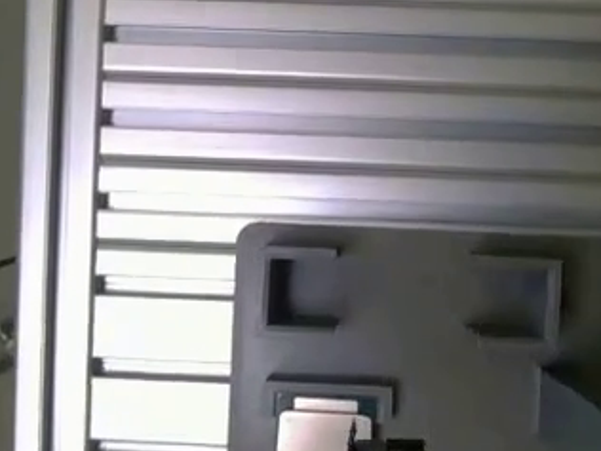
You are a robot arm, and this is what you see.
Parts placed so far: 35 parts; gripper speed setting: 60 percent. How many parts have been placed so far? 35 parts have been placed so far.
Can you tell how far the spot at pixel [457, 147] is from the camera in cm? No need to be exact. Approximately 35 cm
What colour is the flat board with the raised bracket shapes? Dark grey
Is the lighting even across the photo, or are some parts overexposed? Uneven, with overexposed parts on the left
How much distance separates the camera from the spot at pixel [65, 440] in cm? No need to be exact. Approximately 36 cm
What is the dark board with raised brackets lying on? It is lying on a silver, grooved metal surface.
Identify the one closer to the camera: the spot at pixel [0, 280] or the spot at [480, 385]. The spot at [480, 385]
